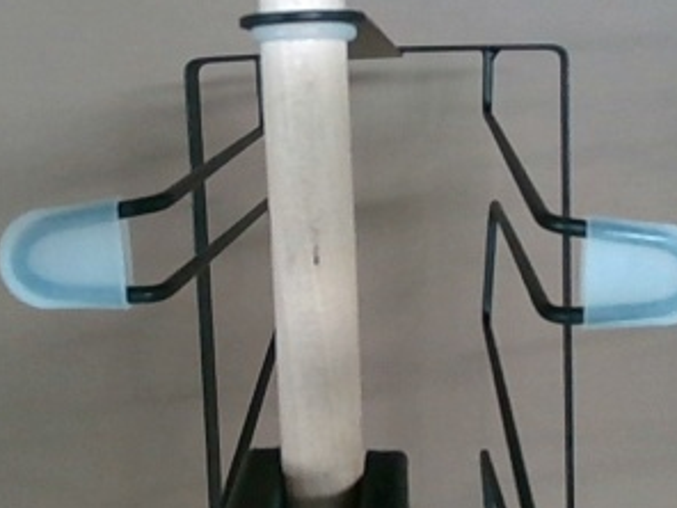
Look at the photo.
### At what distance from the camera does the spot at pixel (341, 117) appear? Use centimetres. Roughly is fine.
14

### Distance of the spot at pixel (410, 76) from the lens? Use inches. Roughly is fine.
15

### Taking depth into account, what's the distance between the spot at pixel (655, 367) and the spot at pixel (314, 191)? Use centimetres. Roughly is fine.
34

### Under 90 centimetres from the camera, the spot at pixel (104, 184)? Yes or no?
Yes

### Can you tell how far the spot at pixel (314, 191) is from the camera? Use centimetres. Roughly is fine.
14

